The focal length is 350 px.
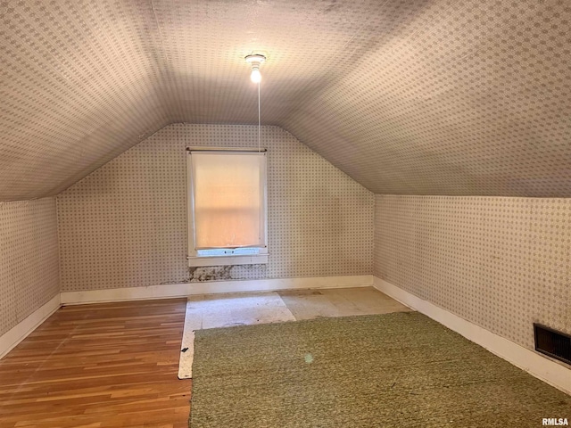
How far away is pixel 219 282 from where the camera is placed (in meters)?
4.00

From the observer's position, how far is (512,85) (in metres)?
1.44

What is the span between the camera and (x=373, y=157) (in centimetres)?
316

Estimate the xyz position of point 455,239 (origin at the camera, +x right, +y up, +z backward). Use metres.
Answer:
(1.41, -0.21, -2.88)

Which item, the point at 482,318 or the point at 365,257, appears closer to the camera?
the point at 482,318

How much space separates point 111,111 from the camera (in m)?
2.38

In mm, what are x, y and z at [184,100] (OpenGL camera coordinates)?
(-852, 957, -2912)

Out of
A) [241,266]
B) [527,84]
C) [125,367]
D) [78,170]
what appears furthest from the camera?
[241,266]

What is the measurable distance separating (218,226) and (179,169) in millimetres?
760

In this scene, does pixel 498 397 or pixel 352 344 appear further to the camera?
pixel 352 344

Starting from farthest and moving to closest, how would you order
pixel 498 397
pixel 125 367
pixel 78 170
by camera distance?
pixel 78 170 > pixel 125 367 > pixel 498 397

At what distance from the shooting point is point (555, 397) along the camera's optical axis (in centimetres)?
192

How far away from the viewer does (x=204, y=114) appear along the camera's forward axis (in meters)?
3.46

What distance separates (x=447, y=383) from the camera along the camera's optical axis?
2062 mm

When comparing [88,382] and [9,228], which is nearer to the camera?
[88,382]

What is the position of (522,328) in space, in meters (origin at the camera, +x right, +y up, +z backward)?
(1.56, -0.75, -2.28)

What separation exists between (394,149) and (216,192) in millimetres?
2025

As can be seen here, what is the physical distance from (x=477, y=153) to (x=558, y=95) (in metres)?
0.74

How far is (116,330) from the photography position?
2975 millimetres

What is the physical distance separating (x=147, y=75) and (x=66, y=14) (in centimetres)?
95

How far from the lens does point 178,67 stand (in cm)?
213

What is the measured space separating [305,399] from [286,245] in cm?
229

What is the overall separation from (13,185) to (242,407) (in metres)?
2.14
